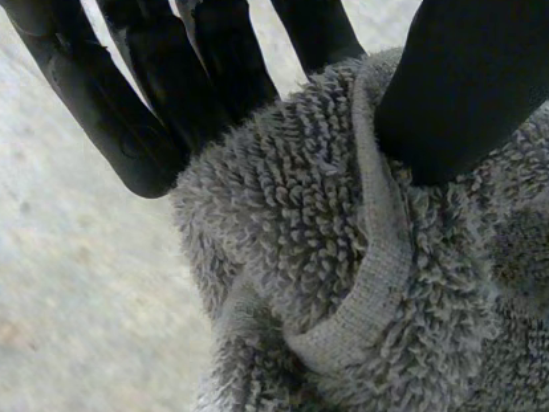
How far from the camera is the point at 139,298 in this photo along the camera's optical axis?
2.055 feet

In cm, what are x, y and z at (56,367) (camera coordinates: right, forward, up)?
(-24.6, 58.7, -18.2)

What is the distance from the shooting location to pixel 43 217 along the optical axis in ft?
1.994

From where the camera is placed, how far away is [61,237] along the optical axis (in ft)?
2.002

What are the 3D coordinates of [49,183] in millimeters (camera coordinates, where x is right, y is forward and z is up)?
(-267, 617, 27)

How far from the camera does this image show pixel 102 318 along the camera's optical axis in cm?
61.0

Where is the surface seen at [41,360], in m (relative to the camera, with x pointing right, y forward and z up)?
(-0.261, 0.584, -0.174)

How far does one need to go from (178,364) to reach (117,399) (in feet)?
0.254

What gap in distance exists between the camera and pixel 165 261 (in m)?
0.642

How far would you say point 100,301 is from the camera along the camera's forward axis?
61.3cm

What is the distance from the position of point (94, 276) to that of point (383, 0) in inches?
23.09

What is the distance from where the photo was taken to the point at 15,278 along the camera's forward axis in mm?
589

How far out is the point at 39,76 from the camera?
63.3cm

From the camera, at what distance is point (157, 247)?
642mm

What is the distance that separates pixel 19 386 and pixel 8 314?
7.9 centimetres
